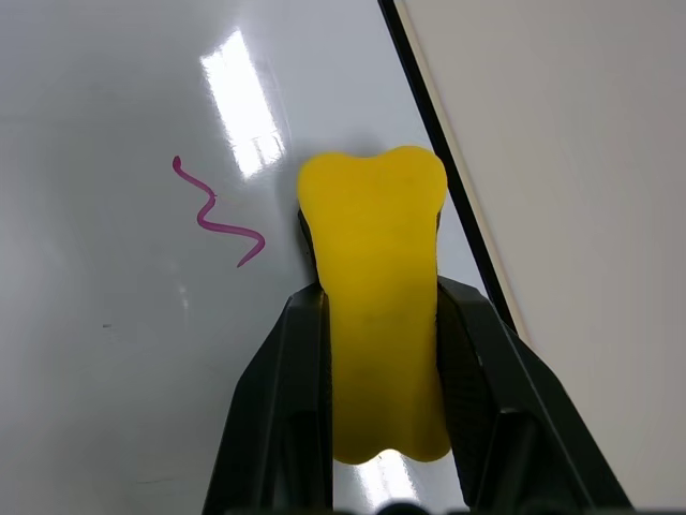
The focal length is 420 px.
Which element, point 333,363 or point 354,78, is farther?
point 354,78

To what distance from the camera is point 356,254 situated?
0.090 meters

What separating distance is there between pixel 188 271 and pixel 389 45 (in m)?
0.085

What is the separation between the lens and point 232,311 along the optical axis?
0.113m

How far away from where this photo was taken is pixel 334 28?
12.0 cm

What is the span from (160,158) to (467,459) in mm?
100

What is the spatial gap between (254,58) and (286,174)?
0.109 ft

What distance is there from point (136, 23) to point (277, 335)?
95mm

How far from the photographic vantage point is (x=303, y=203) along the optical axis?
0.305 feet

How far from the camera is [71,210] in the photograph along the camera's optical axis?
107mm

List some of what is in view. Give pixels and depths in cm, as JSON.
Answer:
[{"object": "small yellow oblong eraser", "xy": [378, 312], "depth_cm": 8.8}]

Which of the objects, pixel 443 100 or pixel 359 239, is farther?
pixel 443 100

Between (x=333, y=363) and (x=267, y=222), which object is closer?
(x=333, y=363)

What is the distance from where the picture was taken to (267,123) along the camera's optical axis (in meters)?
0.117

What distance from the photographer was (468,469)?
72 mm

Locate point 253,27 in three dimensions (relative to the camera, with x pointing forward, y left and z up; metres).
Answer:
(0.116, 0.023, 0.064)

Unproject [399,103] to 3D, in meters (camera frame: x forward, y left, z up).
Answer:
(0.121, -0.018, 0.044)

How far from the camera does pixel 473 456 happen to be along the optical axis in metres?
0.070
